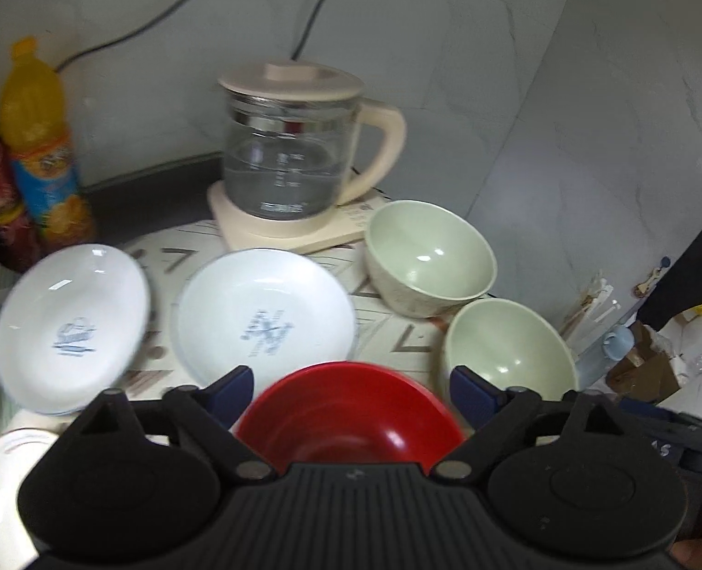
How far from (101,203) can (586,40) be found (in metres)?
1.048

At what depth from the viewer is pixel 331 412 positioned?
0.831ft

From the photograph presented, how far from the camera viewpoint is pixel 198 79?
35.0cm

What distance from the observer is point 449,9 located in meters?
0.436

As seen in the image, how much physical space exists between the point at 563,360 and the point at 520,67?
728mm

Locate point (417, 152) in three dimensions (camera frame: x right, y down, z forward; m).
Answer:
(0.147, -0.293, 0.707)

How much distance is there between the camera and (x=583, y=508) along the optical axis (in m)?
0.040

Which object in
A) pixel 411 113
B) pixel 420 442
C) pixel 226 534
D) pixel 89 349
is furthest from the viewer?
pixel 411 113

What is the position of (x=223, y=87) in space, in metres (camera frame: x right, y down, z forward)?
(-0.122, -0.190, 0.273)

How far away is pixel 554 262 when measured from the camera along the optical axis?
85.0 centimetres

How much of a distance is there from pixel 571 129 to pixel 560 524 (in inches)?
36.79

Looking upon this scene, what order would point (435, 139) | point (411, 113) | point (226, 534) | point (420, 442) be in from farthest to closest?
point (435, 139)
point (411, 113)
point (420, 442)
point (226, 534)

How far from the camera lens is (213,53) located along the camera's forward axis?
1.095 feet

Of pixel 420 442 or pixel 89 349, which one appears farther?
pixel 89 349

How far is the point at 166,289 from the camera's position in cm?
33.6

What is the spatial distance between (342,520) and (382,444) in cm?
23.0

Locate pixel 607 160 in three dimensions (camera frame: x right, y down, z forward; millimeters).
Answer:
(626, -307, 624)

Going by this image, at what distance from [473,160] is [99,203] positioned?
86.3 cm

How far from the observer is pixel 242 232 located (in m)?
0.381

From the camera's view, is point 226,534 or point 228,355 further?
point 228,355

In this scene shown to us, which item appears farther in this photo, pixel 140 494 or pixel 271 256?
pixel 271 256

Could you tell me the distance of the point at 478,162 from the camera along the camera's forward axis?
871mm

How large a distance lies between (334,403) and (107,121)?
422 millimetres
